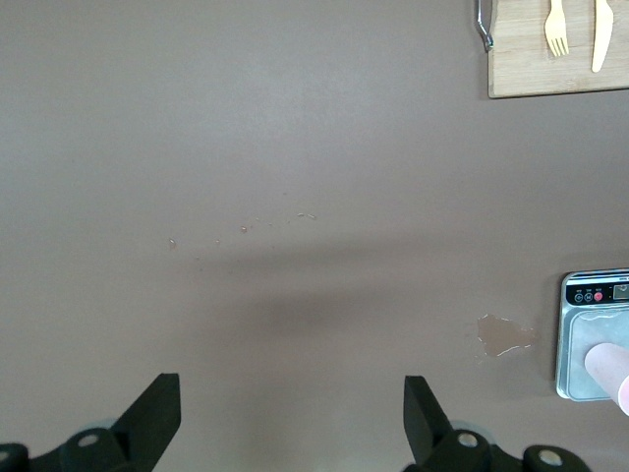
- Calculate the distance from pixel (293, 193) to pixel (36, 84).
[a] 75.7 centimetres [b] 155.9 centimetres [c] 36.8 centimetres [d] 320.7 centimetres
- c
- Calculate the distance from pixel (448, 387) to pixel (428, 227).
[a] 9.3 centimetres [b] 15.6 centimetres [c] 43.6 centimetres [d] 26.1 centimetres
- d
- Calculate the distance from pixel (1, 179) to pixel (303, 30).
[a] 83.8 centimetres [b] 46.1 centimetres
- b
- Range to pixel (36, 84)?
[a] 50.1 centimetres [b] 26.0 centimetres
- a
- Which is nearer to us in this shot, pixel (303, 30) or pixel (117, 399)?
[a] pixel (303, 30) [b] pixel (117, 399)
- a
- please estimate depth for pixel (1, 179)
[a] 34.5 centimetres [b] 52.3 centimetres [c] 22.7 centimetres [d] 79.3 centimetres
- b
